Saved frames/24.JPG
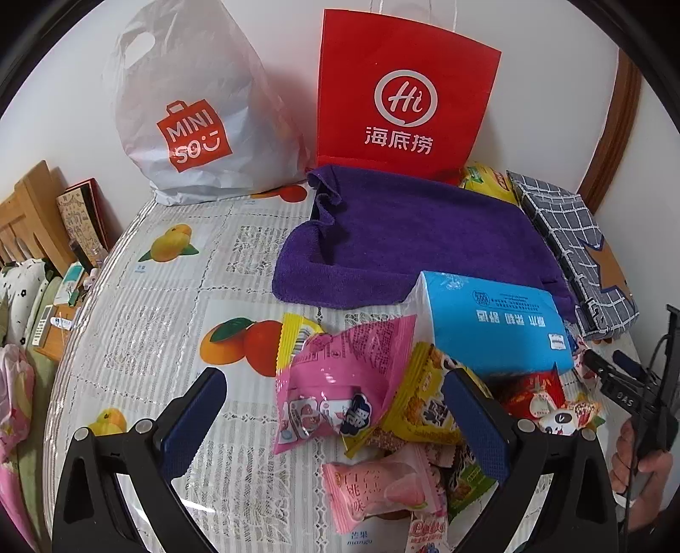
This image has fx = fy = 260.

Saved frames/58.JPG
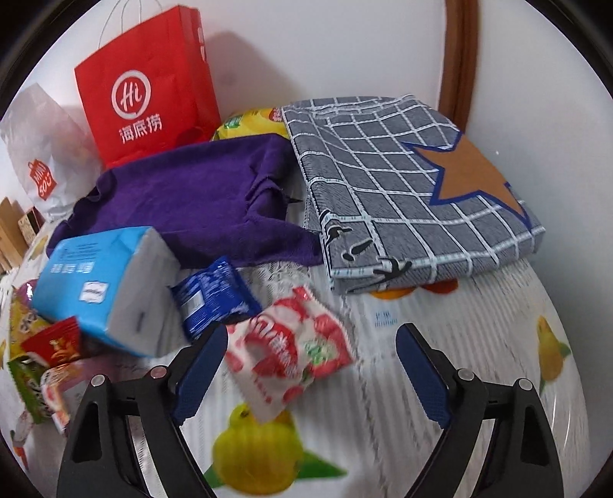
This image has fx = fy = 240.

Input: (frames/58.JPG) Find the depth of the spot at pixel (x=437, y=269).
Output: Close to 15.1 cm.
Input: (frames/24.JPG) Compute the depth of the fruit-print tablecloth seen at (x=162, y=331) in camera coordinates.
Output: I'd estimate 20.7 cm.
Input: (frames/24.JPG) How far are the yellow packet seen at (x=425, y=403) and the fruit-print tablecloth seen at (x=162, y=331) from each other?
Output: Looks like 22.9 cm.
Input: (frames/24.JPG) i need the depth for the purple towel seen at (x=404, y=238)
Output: 30.4 cm from the camera.
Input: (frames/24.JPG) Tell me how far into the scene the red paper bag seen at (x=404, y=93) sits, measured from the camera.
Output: 25.1 cm from the camera.
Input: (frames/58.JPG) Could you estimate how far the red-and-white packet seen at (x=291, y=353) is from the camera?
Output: The depth is 12.3 cm.
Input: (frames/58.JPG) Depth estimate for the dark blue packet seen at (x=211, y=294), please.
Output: 14.6 cm or so.
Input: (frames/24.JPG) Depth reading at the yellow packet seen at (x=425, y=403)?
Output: 13.4 cm.
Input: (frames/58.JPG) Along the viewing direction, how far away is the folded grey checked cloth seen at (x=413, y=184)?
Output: Close to 22.4 cm.
